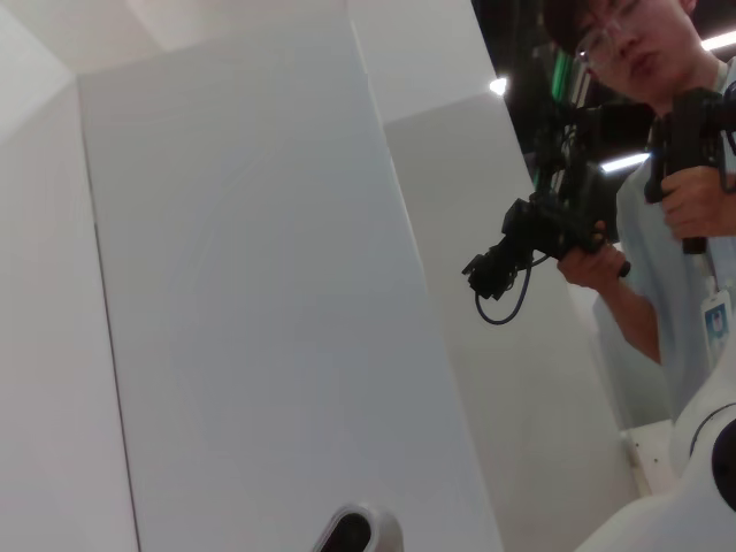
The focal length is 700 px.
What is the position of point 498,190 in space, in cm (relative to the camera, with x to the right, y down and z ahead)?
(39.8, -25.9, 203.1)

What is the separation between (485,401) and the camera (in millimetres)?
1908

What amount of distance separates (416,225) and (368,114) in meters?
1.13

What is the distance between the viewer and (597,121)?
1292 millimetres

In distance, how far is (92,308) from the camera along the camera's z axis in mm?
860

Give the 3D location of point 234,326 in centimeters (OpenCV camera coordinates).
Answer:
(-15.7, 5.7, 86.5)

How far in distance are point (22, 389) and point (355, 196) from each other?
438mm

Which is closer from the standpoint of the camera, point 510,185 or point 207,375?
point 207,375

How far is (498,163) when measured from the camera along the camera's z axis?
6.720 feet

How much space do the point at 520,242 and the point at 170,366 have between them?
0.54 m

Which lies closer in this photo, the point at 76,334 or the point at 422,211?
the point at 76,334

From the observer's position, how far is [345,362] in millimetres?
835

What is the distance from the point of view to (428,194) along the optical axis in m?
2.06

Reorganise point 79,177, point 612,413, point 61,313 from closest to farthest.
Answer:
1. point 61,313
2. point 79,177
3. point 612,413

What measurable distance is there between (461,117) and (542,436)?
3.103ft

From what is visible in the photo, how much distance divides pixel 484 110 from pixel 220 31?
2.856ft

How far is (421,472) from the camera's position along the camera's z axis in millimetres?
791

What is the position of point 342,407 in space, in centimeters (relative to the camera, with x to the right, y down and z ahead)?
(-2.2, 15.0, 82.1)

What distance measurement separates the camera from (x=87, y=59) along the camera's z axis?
1161 millimetres

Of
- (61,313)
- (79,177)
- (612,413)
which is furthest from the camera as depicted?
(612,413)

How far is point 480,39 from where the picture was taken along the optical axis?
2.15m

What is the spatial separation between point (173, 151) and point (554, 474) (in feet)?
4.47

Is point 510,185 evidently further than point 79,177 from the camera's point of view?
Yes
